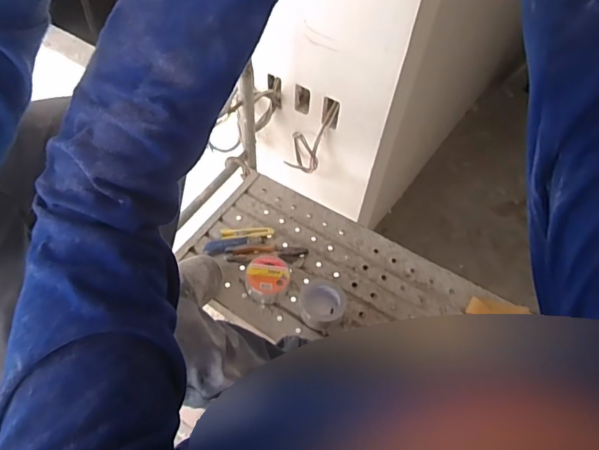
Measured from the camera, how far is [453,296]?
3.582ft

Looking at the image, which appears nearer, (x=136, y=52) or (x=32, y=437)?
(x=32, y=437)

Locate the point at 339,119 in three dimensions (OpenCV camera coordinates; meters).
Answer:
(0.114, -0.314, 1.312)

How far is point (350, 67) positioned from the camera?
1165mm

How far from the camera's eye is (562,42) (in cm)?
31.5

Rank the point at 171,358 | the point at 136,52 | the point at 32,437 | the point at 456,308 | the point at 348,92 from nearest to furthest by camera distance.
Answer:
the point at 32,437 → the point at 136,52 → the point at 171,358 → the point at 456,308 → the point at 348,92

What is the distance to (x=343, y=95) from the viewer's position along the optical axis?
124.3cm

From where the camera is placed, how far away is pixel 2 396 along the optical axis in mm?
203

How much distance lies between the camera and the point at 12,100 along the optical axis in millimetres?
236

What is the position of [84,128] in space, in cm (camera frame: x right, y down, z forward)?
(-12.4, -5.6, 23.9)

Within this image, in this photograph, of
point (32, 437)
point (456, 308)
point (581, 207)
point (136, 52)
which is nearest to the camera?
point (32, 437)

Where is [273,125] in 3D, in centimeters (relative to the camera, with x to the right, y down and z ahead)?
(-9.5, -34.6, 150.0)

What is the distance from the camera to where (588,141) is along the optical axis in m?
0.298

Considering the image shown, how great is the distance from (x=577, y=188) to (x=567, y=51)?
96 mm

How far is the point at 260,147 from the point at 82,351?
1.398 metres

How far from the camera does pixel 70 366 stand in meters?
0.206

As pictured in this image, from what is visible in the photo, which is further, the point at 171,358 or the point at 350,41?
the point at 350,41

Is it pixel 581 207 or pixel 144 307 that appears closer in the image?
pixel 144 307

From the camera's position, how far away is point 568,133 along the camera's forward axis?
31.4 centimetres

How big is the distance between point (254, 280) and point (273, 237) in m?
0.175

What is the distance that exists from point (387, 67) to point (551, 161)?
83.6cm

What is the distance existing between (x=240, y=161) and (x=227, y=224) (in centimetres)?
24.0

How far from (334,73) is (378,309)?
64.4cm
